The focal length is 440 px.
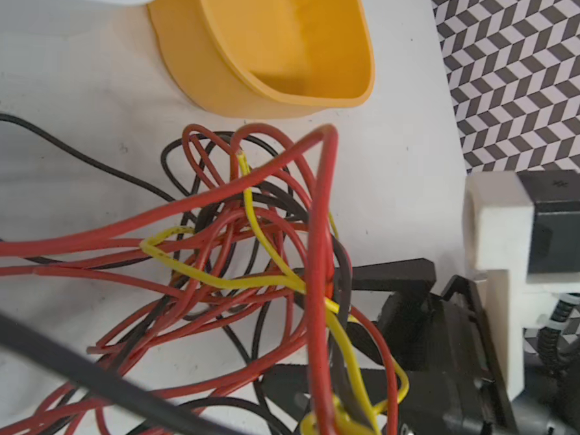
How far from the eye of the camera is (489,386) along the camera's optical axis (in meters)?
0.172

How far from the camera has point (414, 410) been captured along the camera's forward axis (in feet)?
0.532

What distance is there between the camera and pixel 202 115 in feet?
1.078

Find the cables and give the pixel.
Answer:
[223,282]

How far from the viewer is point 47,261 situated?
23.6 centimetres

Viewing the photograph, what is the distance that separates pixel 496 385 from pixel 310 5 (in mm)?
327

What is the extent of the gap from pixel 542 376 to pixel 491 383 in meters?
0.042

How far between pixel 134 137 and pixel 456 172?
48.4 centimetres

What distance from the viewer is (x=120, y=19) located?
30.2 cm

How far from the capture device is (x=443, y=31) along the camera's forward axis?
0.680 meters

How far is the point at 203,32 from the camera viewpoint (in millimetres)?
264

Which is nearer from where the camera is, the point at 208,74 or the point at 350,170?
the point at 208,74

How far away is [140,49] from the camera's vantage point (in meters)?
0.308

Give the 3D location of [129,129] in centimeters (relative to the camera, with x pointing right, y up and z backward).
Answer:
(-9.5, 4.9, -29.0)

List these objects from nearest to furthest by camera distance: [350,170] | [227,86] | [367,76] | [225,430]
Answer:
[225,430]
[227,86]
[367,76]
[350,170]

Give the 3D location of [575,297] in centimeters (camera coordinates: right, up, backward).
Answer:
(11.7, -3.0, -16.2)

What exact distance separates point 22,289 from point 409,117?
0.469 metres

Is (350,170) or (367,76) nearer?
(367,76)
